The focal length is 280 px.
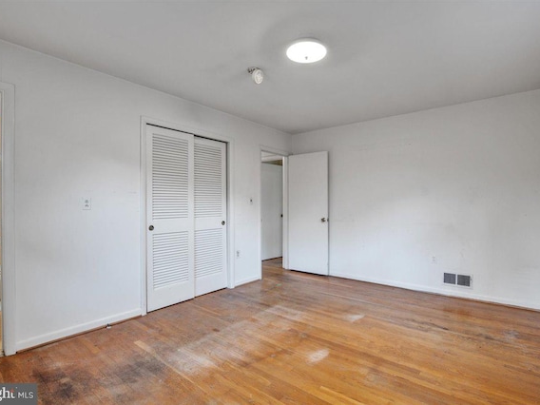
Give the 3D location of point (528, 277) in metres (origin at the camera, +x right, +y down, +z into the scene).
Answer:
(2.94, 0.85, 3.15)

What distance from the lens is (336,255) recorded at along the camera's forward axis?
471 cm

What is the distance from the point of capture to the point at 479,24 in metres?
1.96

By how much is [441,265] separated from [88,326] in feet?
13.5

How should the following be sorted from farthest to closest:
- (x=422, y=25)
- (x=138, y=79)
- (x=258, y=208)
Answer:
(x=258, y=208), (x=138, y=79), (x=422, y=25)

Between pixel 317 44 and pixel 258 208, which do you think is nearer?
pixel 317 44

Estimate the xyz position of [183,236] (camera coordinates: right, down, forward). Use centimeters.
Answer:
(-106, 42, 352)

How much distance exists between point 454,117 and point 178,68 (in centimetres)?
339

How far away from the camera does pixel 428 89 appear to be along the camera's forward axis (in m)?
3.12

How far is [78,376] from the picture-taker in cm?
201

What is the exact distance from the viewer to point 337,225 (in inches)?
185

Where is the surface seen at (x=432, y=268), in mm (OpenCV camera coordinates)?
(2189, 893, 3771)

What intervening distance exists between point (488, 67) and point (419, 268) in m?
2.52

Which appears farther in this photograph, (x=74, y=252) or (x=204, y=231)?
(x=204, y=231)

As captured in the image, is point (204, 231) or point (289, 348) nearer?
point (289, 348)

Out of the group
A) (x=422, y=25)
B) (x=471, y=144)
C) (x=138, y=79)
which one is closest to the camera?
(x=422, y=25)

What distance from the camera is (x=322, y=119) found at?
4.30 m

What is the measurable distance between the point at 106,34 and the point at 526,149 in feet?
14.2

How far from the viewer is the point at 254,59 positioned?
8.23 ft

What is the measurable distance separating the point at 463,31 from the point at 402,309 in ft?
8.99

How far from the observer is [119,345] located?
2.44 m

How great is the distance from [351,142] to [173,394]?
3986 mm

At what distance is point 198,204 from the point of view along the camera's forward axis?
3727 millimetres
